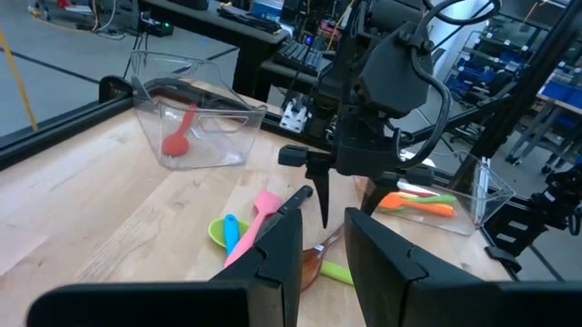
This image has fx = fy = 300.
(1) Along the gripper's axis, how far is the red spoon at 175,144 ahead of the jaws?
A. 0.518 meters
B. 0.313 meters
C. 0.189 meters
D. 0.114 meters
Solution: B
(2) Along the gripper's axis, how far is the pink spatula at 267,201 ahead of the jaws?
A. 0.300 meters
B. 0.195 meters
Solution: A
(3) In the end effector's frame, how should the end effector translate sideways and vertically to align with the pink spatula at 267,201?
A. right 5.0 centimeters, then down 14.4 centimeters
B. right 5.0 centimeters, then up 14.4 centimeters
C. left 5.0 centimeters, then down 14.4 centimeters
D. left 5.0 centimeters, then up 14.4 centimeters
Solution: C
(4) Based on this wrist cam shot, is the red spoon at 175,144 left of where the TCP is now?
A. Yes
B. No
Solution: A
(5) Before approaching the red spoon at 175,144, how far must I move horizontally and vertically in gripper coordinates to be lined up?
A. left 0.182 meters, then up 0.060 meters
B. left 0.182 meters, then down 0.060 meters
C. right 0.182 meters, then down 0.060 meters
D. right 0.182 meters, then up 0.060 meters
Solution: B
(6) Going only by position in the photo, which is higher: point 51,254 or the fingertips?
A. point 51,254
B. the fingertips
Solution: B
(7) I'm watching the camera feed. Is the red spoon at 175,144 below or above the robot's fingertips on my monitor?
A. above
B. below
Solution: A
